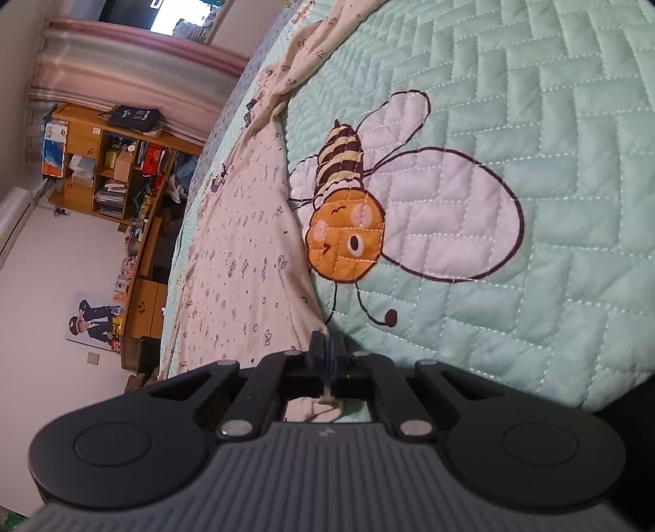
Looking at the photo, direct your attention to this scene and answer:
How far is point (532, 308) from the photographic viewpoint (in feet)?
0.260

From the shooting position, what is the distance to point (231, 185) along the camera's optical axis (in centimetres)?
49.3

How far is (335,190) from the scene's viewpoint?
190 millimetres

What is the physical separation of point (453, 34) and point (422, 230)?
0.114 meters

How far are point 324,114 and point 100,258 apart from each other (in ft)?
9.276

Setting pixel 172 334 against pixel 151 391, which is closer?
pixel 151 391

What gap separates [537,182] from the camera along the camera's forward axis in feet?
0.269

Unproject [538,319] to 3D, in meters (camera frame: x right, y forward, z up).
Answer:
(0.064, 0.077, -0.016)

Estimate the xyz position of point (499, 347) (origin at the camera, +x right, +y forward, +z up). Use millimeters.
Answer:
(56, 87, -27)

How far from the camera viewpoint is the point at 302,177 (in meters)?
0.241

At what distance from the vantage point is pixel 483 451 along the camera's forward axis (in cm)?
4.7

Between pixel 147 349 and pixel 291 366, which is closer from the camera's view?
pixel 291 366

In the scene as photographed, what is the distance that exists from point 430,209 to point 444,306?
0.042m

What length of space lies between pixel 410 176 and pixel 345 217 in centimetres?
4.9

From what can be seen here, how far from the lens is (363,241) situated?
0.158 metres

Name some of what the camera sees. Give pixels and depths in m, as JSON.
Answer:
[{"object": "stitched bee", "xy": [348, 228], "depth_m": 0.171}]

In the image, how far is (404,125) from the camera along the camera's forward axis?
0.147 meters
